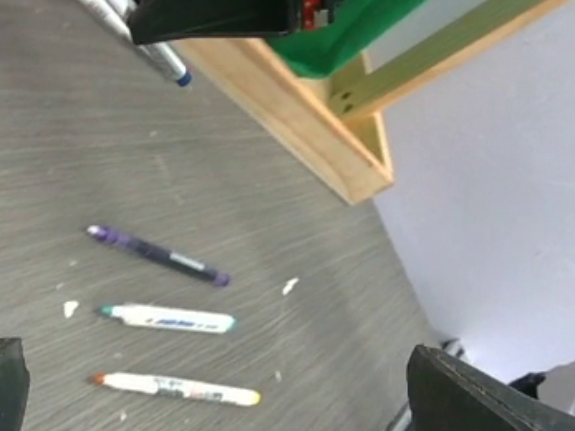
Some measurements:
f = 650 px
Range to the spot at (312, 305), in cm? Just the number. 55.1
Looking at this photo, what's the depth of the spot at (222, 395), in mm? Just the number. 389
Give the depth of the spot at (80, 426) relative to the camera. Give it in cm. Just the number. 30.0
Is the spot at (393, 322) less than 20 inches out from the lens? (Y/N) N
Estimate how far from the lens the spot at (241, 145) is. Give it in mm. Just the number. 565
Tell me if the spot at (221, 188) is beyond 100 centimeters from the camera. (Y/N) N
